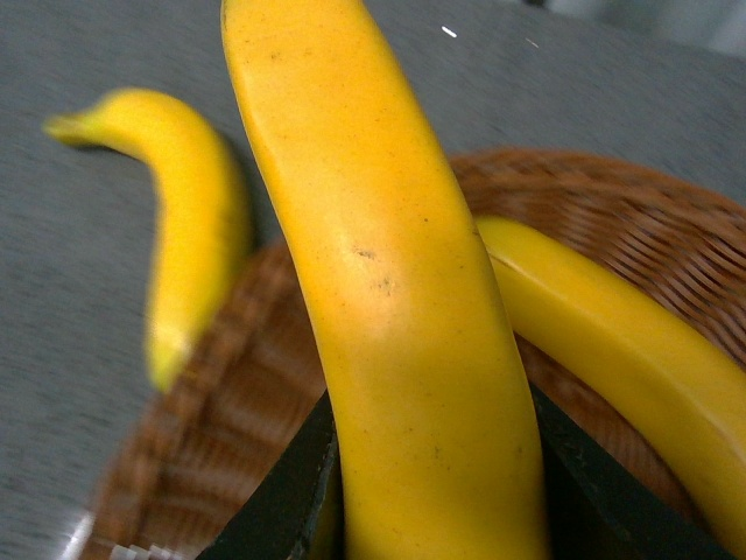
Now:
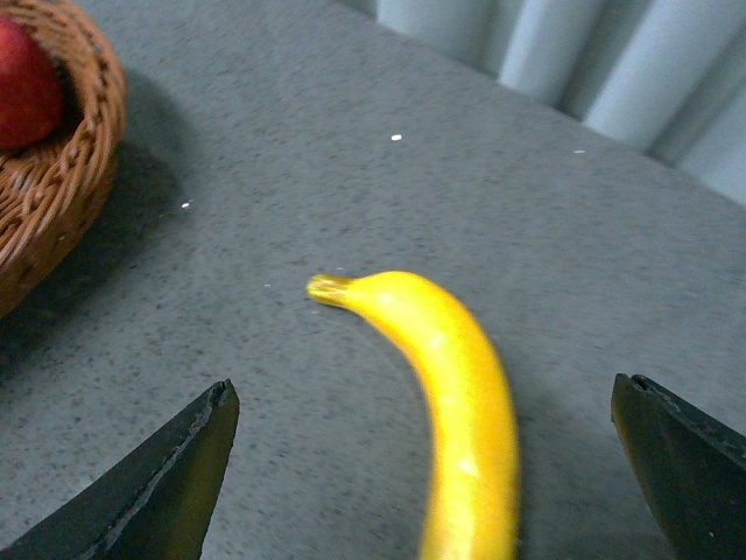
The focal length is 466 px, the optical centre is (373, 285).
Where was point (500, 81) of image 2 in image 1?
out of view
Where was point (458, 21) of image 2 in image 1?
out of view
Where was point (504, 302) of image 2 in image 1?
hidden
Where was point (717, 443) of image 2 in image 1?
on the gripper
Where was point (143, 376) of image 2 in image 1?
out of view
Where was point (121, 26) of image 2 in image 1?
out of view
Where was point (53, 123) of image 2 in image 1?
out of view
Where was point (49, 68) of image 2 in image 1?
out of view
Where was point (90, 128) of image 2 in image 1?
out of view
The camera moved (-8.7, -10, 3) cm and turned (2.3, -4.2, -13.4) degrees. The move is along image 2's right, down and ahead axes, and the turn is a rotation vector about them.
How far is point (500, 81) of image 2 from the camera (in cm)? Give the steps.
In image 1: out of view, so can't triangulate
Depth ~ 35.7 cm
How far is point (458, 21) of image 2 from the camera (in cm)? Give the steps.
In image 1: out of view, so can't triangulate
Depth ~ 36.4 cm
